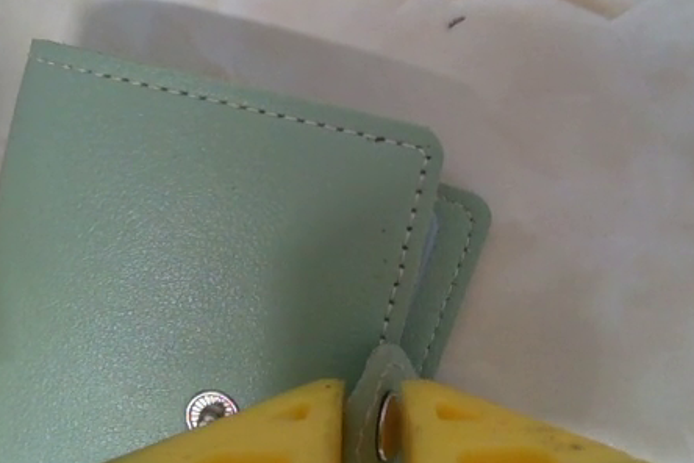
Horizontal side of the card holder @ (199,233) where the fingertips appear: right
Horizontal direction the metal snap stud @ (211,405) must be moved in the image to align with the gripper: right.
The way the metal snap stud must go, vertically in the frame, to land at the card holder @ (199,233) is up.
